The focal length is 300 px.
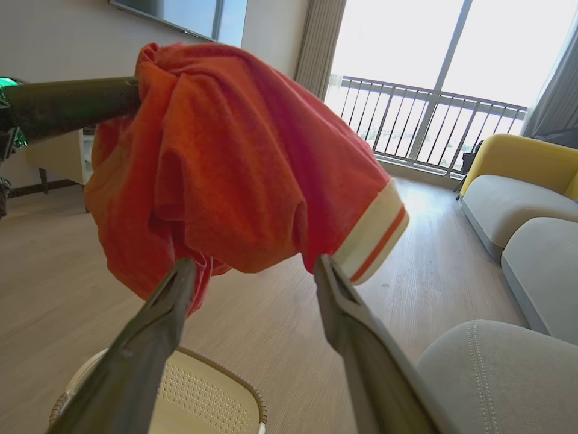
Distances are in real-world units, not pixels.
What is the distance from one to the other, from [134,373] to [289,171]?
105 mm

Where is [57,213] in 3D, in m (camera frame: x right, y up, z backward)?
(-0.971, 0.013, -1.140)

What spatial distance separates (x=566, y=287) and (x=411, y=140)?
2.914 meters

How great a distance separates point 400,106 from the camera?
357.4cm

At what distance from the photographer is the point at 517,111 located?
3.160m

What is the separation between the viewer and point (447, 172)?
3454 mm

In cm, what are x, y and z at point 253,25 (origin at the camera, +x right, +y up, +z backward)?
(-30.7, 167.2, -257.5)

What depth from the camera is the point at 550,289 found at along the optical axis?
1.070 metres

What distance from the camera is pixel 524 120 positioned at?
120.85 inches

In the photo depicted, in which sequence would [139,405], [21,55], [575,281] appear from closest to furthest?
[139,405] → [575,281] → [21,55]

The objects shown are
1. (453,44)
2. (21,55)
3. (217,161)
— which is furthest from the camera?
(453,44)

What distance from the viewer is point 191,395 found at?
1.753ft

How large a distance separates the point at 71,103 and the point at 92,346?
712 millimetres

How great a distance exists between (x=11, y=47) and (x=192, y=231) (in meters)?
1.697

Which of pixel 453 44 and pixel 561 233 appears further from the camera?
pixel 453 44

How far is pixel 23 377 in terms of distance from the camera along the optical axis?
0.532 m

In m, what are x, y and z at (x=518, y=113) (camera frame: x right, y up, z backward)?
(2.248, 1.017, -3.163)

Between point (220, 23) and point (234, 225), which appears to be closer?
point (234, 225)

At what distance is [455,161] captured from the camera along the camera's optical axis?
3.489 meters

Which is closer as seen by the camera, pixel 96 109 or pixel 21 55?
pixel 96 109

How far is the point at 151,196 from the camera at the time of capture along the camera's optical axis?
0.465 ft

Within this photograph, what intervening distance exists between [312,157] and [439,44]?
12.878 feet

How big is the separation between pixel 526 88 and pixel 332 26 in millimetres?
2008
